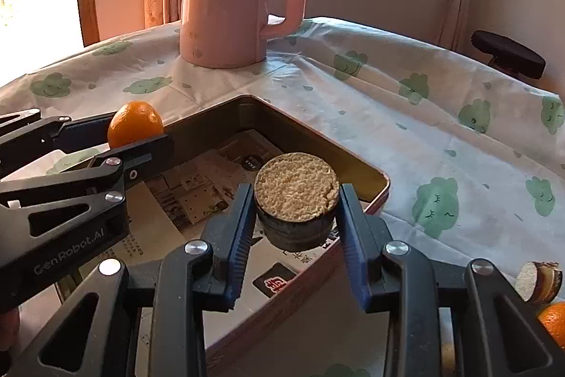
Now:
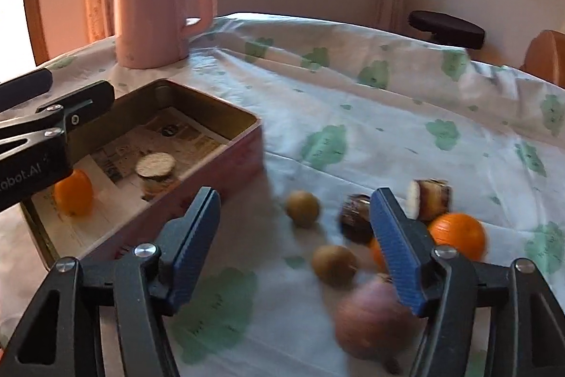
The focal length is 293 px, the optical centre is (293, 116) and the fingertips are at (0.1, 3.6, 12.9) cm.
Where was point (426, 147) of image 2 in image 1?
[528, 212]
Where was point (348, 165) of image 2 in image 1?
[460, 232]
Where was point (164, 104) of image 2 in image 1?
[244, 125]
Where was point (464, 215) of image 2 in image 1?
out of view
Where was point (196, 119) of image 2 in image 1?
[284, 150]
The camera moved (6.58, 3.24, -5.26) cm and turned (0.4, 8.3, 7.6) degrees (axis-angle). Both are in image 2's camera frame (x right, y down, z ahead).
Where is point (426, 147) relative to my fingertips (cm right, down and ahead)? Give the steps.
Same point in image 1: (528, 212)
Lens distortion: too large to triangulate
Depth ~ 28.9 cm
Right of the camera ~ 14.2 cm
Down from the camera ~ 3.3 cm
Offset = (right, down, depth) - fingertips = (14.2, 3.3, 28.9) - (0.1, 3.6, 12.9) = (14.1, -0.3, 16.0) cm
Between the fingers? no
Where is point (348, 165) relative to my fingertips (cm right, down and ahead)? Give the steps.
Same point in image 1: (460, 232)
Lens distortion: too large to triangulate
Depth ~ 26.1 cm
Right of the camera ~ 5.0 cm
Down from the camera ~ 4.5 cm
Offset = (right, down, depth) - fingertips = (5.0, 4.5, 26.1) - (0.1, 3.6, 12.9) = (4.9, 0.9, 13.2) cm
Between the fingers? no
